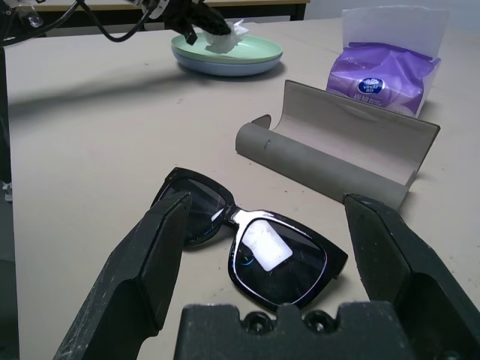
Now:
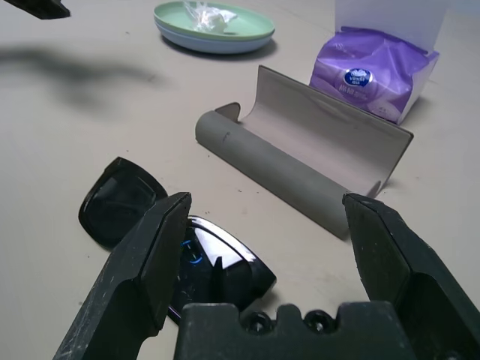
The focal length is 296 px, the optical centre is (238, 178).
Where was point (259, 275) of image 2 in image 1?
[331, 256]
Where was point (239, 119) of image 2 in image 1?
[270, 130]
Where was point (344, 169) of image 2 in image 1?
[375, 167]
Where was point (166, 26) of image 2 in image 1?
[183, 54]
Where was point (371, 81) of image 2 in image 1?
[384, 88]
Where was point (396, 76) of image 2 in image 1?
[406, 82]
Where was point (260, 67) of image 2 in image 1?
[287, 81]
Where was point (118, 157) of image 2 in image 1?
[176, 167]
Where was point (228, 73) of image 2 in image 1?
[247, 92]
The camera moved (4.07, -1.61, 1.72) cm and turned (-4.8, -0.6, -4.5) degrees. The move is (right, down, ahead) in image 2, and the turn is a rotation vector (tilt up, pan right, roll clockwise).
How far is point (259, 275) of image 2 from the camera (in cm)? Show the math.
Same point in image 1: (331, 256)
Lens distortion: small
With the camera's turn undone = (331, 256) rotated by (4.8, 0.6, 4.5) degrees = (327, 237)
Shift in x = 327 - 259 = 68 px
Pixels from centre = 327 - 238 = 89 px
Depth = (focal length * move right - pixels from centre * move ahead) / shift = (296 * 4.07 - 89 * 1.72) / 68 = (1204.72 - 153.08) / 68 = 1051.64 / 68 = 15.5 cm
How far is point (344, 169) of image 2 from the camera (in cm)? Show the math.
Same point in image 1: (375, 167)
Lens distortion: small
With the camera's turn undone = (375, 167) rotated by (4.8, 0.6, 4.5) degrees = (381, 153)
Shift in x = 381 - 344 = 37 px
Pixels from centre = 381 - 238 = 143 px
Depth = (focal length * move right - pixels from centre * move ahead) / shift = (296 * 4.07 - 143 * 1.72) / 37 = (1204.72 - 245.96) / 37 = 958.76 / 37 = 25.9 cm
